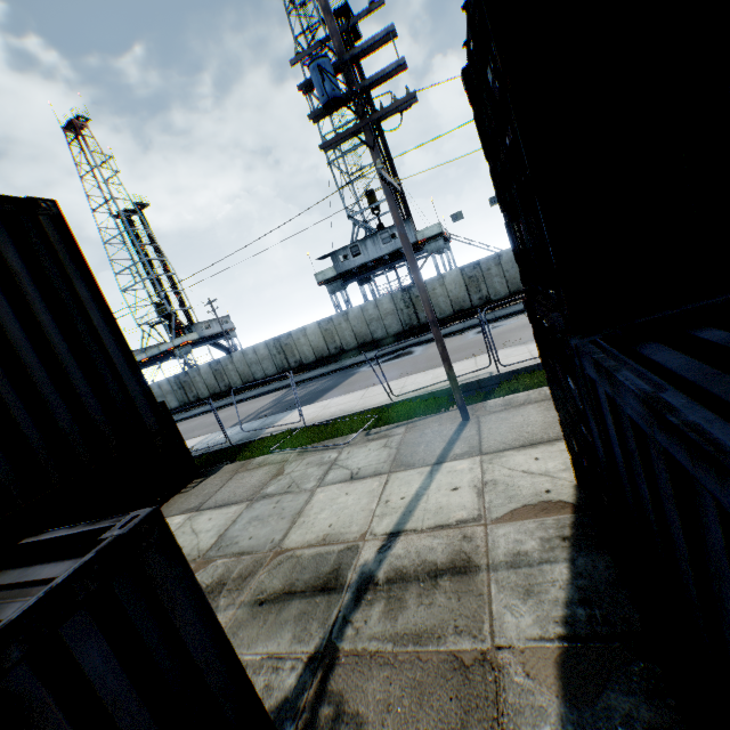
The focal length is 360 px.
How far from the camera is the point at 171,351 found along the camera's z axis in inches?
1775

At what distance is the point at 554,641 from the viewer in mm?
3656

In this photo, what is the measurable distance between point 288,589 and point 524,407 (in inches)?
254

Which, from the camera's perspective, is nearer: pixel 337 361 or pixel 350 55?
pixel 350 55

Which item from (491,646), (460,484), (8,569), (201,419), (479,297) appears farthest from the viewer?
(201,419)

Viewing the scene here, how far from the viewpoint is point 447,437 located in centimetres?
884

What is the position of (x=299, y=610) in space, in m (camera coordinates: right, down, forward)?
(-0.95, 3.56, 5.29)

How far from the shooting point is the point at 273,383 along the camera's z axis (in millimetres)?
29391

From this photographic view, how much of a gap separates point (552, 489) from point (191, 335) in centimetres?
4379

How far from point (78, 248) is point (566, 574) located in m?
6.73

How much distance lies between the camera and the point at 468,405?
1067 centimetres

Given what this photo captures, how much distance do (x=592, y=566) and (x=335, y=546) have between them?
3.90m

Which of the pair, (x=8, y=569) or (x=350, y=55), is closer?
(x=8, y=569)

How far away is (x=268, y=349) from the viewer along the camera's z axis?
2950cm

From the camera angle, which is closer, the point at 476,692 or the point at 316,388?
the point at 476,692

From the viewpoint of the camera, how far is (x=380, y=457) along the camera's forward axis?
9.13 m

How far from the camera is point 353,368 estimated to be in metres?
23.7

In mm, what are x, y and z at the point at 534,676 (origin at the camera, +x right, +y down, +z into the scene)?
(1592, 2931, 3430)

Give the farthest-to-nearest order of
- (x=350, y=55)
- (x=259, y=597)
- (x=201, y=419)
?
1. (x=201, y=419)
2. (x=350, y=55)
3. (x=259, y=597)

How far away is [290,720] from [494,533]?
3325 millimetres

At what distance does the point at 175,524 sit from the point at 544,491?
30.5 feet

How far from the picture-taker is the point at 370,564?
567 cm

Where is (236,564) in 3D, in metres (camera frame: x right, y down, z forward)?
(-2.47, 3.82, 7.01)
